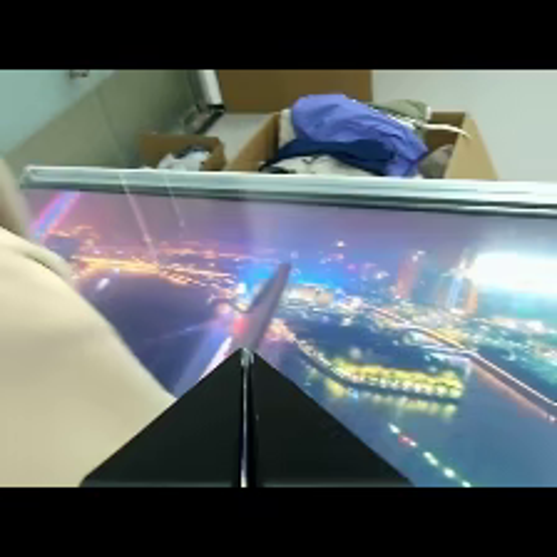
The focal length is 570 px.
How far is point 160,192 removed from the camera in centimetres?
117.6

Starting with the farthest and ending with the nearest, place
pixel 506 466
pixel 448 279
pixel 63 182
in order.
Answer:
pixel 63 182 > pixel 448 279 > pixel 506 466

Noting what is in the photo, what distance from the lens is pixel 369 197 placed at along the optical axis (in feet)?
3.272

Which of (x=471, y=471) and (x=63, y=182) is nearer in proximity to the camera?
(x=471, y=471)

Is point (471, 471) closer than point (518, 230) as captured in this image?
Yes

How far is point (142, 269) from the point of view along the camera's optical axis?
0.990m

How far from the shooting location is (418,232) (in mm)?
913

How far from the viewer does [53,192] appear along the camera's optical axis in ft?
4.232

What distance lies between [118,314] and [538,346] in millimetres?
601

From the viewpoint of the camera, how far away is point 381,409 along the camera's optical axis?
0.678m

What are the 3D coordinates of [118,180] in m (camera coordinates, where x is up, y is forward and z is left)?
(0.276, 1.244, 0.269)

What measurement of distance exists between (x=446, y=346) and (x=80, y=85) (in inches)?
58.58

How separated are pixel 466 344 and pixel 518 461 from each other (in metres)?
0.174

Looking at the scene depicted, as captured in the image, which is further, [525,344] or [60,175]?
[60,175]

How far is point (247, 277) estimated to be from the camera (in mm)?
916

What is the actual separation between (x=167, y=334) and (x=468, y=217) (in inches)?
20.21

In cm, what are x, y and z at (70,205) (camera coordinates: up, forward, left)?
(21.8, 122.5, 36.6)

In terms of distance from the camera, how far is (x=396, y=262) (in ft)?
2.852

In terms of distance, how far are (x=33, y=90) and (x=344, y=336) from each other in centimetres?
129.8

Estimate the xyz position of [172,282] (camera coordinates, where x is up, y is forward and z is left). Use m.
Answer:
(0.040, 0.945, 0.114)

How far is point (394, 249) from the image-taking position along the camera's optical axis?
2.928 ft

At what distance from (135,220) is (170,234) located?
0.353 ft

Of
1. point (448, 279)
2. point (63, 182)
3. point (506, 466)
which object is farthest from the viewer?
point (63, 182)
